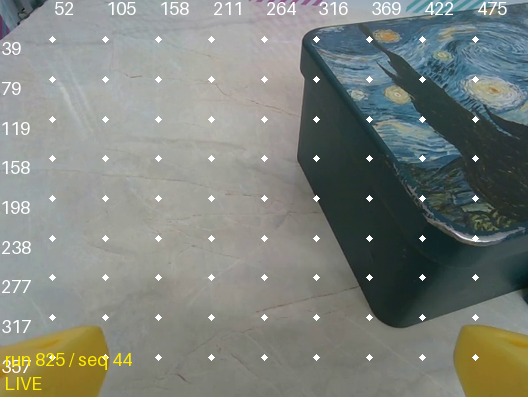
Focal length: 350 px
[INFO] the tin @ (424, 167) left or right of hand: right
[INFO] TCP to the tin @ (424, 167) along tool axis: 3.8 cm
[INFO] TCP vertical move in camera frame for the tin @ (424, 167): up
